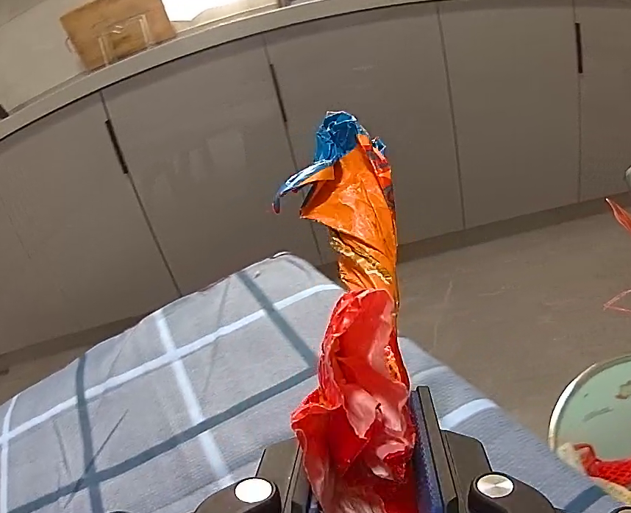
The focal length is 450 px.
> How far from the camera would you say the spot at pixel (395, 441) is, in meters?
0.096 meters.
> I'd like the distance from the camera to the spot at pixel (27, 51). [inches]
53.6 inches.
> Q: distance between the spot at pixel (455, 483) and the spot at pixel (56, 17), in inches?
73.3 inches.
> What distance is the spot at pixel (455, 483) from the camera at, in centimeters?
7.6 centimeters.
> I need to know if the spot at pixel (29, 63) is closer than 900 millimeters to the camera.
No.
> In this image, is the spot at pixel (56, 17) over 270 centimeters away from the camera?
No.
